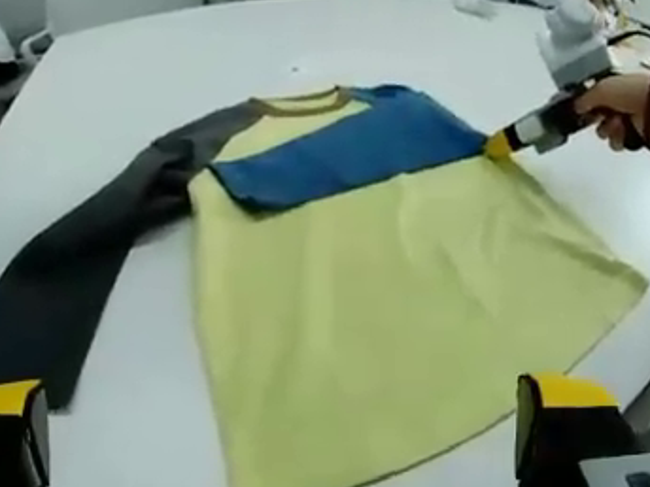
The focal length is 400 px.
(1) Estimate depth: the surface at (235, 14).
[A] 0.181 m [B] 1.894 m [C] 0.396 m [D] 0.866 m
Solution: [D] 0.866 m
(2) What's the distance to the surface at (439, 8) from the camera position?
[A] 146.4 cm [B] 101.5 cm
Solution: [B] 101.5 cm
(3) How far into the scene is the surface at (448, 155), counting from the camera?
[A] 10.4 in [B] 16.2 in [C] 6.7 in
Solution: [B] 16.2 in
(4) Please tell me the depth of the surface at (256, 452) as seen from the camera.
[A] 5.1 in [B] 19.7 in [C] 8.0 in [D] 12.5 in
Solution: [C] 8.0 in
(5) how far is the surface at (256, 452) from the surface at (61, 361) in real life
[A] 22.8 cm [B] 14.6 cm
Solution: [B] 14.6 cm
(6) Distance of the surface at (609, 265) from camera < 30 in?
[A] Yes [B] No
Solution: [A] Yes
